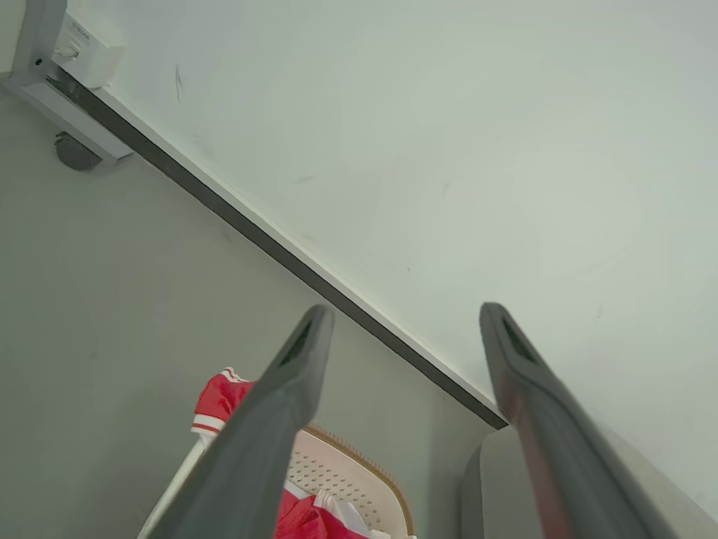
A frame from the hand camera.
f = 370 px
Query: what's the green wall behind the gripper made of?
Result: The wall is white, not green; material isn't clear
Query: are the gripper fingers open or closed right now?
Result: Open, with nothing between the tips
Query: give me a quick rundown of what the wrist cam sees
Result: The view is tilted, with a plain grey floor meeting a white wall along a dark strip. A light-coloured basket with red and white fabric sits at the bottom, partly hidden by a gripper finger, and a grey rounded object is at the lower right. There's also a white box on the wall and a metal frame part at the upper left.
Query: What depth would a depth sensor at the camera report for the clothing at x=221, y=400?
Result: 37.1 centimetres
